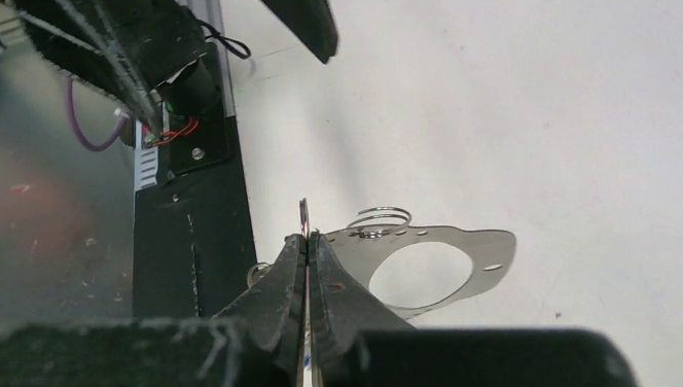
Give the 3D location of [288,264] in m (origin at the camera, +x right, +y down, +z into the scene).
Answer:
(-0.013, 0.018, 0.111)

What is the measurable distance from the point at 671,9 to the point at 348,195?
403mm

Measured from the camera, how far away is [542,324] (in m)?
0.357

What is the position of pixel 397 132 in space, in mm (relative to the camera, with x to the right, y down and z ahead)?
(58, -64, 471)

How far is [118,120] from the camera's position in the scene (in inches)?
21.23

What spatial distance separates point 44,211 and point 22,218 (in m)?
0.029

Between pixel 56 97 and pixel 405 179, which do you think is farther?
pixel 56 97

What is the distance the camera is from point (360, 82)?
20.18 inches

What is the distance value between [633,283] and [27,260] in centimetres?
57.8

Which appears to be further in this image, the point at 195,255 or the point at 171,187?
the point at 171,187

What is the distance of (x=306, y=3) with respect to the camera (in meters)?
0.202

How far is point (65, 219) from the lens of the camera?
47.9 cm

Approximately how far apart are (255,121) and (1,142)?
356 mm

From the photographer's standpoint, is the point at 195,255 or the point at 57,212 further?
the point at 57,212

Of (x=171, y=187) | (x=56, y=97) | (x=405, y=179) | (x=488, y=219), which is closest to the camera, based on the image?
(x=488, y=219)

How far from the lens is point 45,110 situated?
573mm

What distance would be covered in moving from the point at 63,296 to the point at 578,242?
487mm

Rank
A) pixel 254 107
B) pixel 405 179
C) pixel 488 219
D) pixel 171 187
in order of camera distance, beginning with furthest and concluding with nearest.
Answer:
pixel 254 107 → pixel 171 187 → pixel 405 179 → pixel 488 219

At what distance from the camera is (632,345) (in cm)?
33.9

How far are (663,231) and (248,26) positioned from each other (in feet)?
1.682

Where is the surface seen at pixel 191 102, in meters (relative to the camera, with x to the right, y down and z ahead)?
(-0.171, -0.104, 0.495)

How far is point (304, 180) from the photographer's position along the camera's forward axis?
0.457m

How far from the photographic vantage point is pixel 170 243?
0.442m
